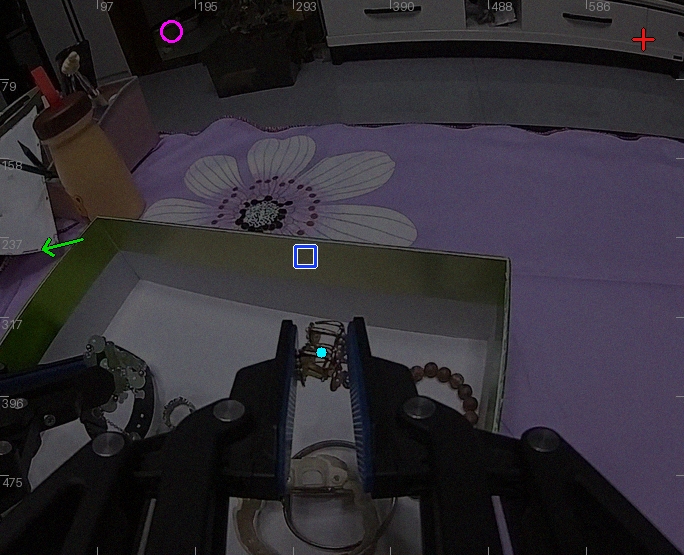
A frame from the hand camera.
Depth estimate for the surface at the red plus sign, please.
~114.2 centimetres.
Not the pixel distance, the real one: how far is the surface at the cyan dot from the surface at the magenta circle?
~332.9 centimetres.
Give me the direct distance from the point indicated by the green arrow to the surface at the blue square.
~30.3 centimetres.
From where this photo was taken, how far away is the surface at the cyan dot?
~12.2 centimetres.
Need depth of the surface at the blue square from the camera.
~21.5 centimetres.
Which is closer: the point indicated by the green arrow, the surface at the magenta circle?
The point indicated by the green arrow.
